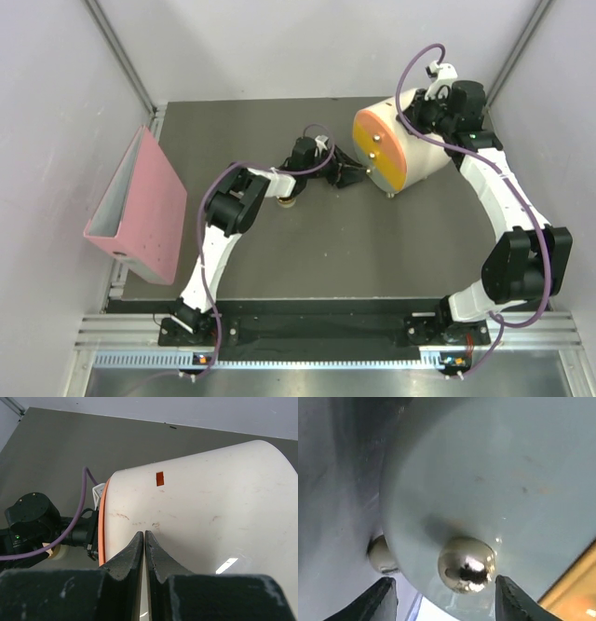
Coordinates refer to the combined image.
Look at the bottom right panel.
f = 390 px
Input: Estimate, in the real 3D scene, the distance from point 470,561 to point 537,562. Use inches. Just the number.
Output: 1.0
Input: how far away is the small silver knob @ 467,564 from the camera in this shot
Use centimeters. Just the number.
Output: 14.8
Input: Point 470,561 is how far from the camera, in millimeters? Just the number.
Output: 148
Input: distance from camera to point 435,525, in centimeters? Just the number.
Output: 15.0
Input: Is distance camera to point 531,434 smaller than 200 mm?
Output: Yep
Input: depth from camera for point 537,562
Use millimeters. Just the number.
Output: 148
